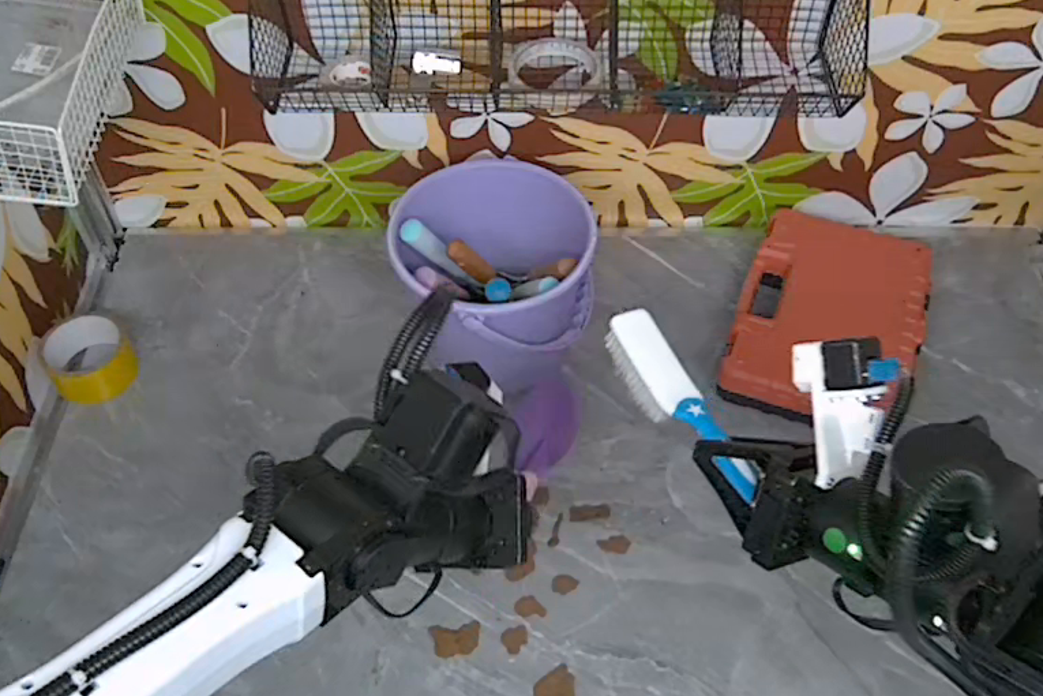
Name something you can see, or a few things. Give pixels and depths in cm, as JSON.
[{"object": "black wire basket", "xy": [419, 0], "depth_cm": 98.4}, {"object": "yellow tape roll", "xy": [87, 359], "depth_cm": 111.3}]
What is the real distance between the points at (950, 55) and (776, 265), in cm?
28.5
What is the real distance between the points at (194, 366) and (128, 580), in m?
0.253
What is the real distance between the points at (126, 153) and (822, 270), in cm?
81.9
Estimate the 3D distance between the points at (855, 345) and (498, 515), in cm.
26.9
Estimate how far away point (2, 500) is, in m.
1.055
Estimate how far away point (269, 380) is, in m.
1.086
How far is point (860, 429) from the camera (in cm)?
61.1
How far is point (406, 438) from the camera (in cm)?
60.0
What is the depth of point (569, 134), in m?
1.149
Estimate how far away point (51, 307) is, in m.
1.150
